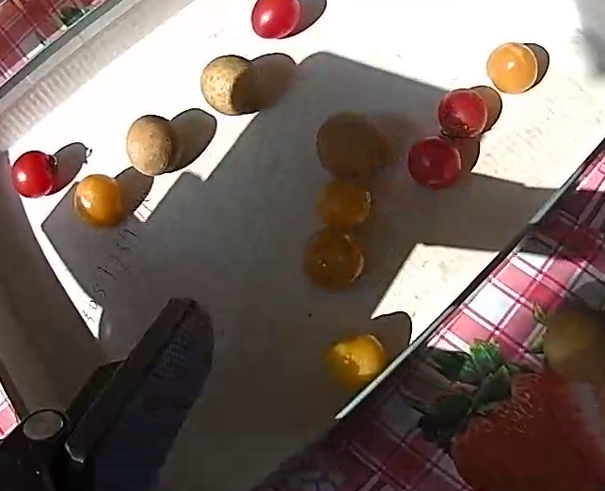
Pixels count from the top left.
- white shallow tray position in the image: (476, 213)
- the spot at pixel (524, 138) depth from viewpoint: 21.5 centimetres.
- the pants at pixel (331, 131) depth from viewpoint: Not visible.
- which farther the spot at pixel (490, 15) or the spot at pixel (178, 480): The spot at pixel (490, 15).
